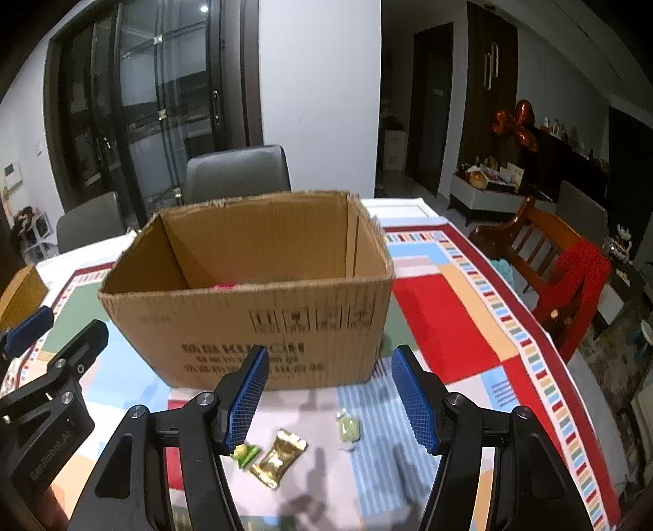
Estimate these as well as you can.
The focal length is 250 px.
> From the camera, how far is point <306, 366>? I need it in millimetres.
Close to 207 mm.
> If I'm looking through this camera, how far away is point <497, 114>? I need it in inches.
61.2 in or so.
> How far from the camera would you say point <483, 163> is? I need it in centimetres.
193.9 cm from the camera.
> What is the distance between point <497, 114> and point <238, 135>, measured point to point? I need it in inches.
Close to 87.2 in.
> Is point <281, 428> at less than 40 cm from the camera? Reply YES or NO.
YES
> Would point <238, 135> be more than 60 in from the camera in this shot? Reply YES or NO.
NO
